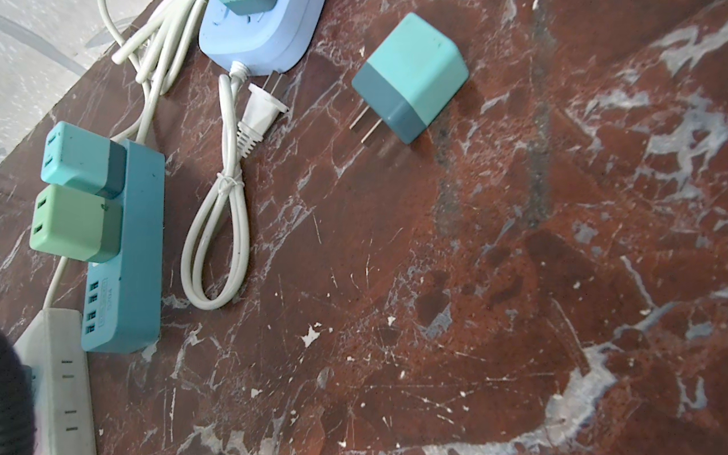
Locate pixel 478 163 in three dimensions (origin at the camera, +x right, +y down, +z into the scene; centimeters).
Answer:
(5.5, -2.8, 18.7)

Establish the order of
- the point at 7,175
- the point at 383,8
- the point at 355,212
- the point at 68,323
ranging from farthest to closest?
the point at 7,175 > the point at 68,323 > the point at 383,8 > the point at 355,212

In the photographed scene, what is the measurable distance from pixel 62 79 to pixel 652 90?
2.300 feet

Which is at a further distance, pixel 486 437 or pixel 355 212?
pixel 355 212

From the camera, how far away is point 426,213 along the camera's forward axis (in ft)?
0.643

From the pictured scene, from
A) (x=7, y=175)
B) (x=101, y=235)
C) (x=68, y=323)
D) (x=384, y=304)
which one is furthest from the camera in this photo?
(x=7, y=175)

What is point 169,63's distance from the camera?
0.362 meters

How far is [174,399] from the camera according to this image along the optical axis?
0.264 meters

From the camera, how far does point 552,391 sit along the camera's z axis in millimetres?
144

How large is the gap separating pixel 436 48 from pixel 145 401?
0.959 ft

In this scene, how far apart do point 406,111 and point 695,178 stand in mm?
119

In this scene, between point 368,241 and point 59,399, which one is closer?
point 368,241

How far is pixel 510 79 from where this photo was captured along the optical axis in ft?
0.622

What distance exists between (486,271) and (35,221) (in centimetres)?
29.4

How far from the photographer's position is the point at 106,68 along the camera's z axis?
0.488 metres

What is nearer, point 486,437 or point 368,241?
point 486,437

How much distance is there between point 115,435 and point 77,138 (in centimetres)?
20.9

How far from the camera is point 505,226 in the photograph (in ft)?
0.561

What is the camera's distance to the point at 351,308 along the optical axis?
20.5 centimetres

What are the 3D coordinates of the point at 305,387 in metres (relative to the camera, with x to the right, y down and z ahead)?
(-0.031, 0.082, 0.208)

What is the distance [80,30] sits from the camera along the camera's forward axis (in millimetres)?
521

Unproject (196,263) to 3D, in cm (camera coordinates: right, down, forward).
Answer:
(-11.9, 2.5, 27.9)

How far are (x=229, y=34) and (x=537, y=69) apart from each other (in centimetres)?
20.9
